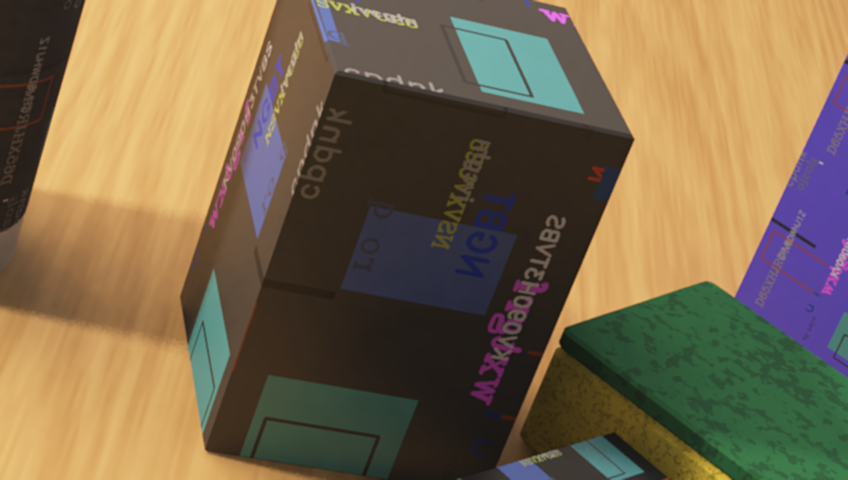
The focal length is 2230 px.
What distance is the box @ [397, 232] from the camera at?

21.1 in

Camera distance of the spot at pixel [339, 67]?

20.2 in

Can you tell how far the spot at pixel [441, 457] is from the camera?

22.6 in

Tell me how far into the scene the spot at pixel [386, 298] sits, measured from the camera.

21.5 in

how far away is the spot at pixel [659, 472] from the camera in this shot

22.5 in

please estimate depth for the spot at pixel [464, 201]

21.0 in

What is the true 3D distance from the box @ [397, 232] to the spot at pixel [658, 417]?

3.7 in

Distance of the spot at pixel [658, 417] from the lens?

22.8 in

